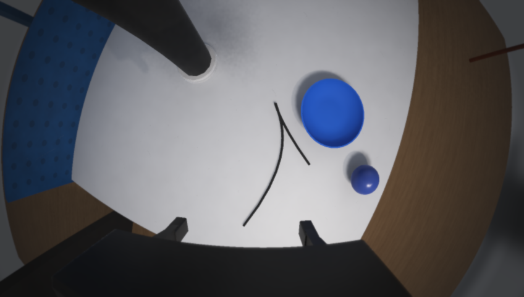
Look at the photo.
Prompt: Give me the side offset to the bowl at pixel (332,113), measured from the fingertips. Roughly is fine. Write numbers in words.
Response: Seventeen centimetres right

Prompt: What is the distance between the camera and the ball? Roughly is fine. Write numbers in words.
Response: Thirty-six centimetres

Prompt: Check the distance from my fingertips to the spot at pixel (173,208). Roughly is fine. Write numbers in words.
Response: Thirty-four centimetres

